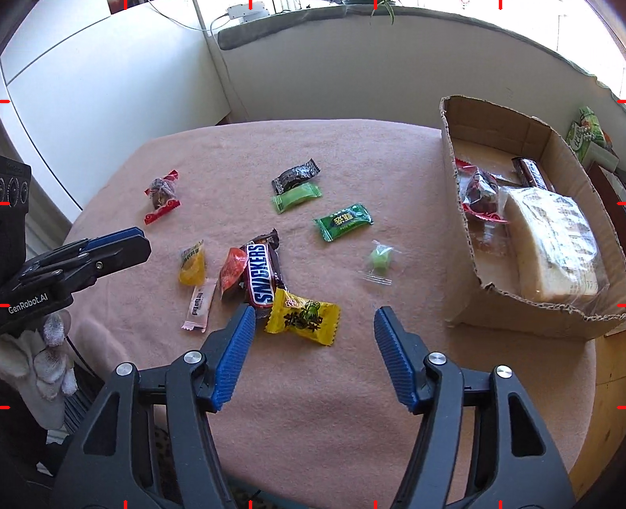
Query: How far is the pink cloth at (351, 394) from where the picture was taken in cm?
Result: The pink cloth at (351, 394) lies at roughly 13.2 cm from the camera.
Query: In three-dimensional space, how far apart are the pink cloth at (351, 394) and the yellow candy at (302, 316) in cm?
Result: The Euclidean distance from the pink cloth at (351, 394) to the yellow candy at (302, 316) measures 5.8 cm.
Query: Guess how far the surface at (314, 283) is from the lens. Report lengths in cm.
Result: The distance from the camera to the surface at (314, 283) is 18.1 cm.
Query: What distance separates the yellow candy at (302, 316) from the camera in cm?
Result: In camera coordinates, the yellow candy at (302, 316) has a depth of 14.8 cm.
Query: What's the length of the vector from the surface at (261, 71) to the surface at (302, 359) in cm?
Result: The distance of the surface at (261, 71) from the surface at (302, 359) is about 79.6 cm.
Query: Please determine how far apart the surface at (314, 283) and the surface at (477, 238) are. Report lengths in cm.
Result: The vector from the surface at (314, 283) to the surface at (477, 238) has a length of 13.9 cm.
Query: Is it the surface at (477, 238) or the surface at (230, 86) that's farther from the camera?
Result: Of the two, the surface at (477, 238) and the surface at (230, 86), the farther is the surface at (230, 86).
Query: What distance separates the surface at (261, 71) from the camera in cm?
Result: From where the picture was taken, the surface at (261, 71) is about 59.9 cm away.
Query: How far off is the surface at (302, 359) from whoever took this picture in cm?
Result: From the lens, the surface at (302, 359) is about 15.0 cm away.
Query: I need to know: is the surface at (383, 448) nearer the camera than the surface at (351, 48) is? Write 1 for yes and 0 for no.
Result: 1
